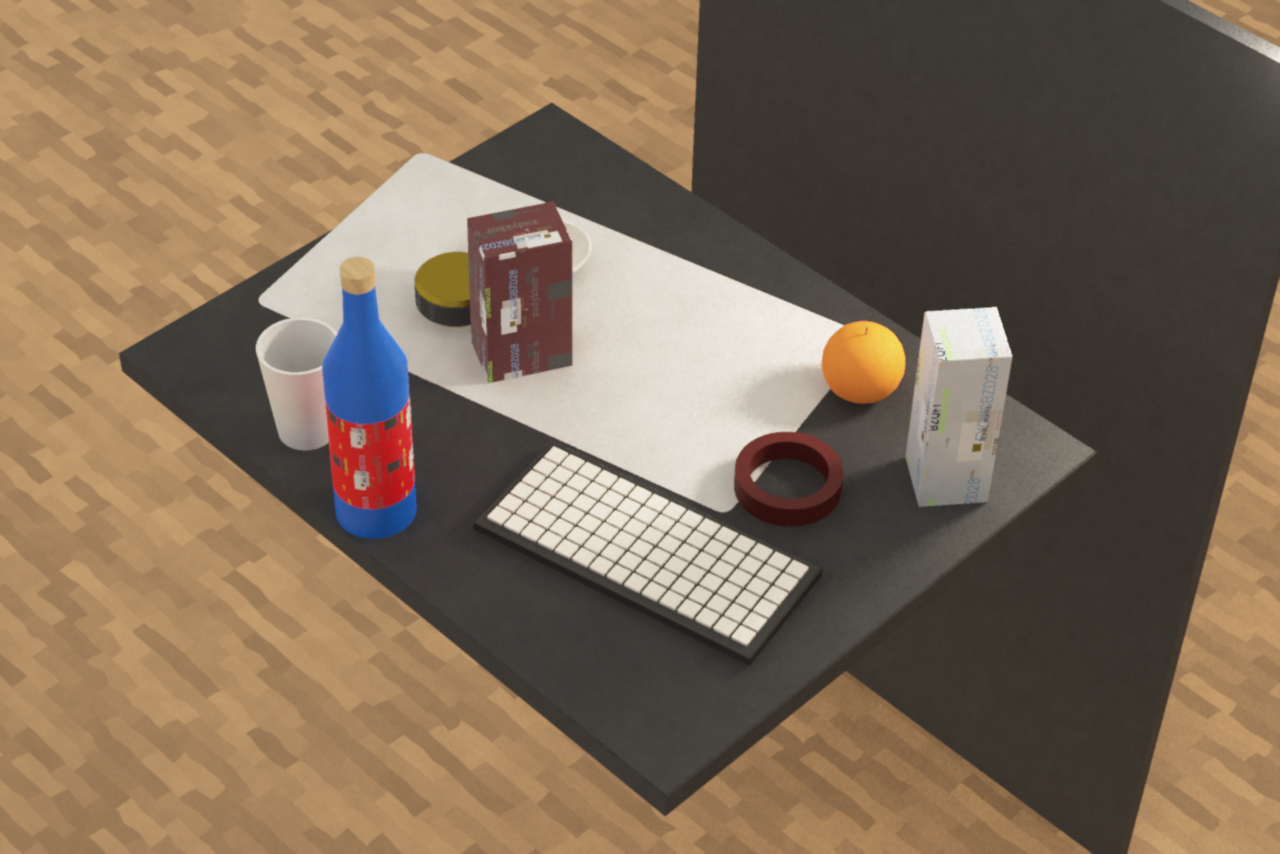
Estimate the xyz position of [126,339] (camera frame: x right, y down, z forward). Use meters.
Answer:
(-0.798, -0.136, 3.890)

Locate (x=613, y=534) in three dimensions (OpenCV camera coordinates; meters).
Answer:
(-0.025, 0.100, 2.321)

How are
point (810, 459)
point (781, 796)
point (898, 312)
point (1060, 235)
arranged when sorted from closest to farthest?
point (810, 459) < point (1060, 235) < point (898, 312) < point (781, 796)

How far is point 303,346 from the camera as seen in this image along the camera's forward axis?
2402mm

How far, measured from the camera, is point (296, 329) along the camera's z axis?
2388mm

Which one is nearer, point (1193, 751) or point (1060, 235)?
point (1060, 235)

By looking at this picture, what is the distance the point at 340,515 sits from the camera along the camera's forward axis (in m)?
2.335

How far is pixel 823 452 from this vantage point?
2.392 m

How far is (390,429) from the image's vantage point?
2.244 m

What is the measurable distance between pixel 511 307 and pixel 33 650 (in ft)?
4.294

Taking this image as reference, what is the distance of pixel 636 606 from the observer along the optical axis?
2271 millimetres

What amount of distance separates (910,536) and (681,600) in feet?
0.784

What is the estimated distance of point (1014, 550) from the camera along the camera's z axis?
3.030 meters

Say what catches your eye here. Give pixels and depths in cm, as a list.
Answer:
- can (444, 289): 253.1 cm
- box (521, 291): 241.4 cm

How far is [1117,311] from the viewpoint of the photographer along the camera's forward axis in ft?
8.821

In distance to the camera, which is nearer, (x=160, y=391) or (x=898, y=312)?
(x=160, y=391)

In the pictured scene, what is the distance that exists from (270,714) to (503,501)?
3.707ft

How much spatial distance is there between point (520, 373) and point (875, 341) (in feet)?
1.161
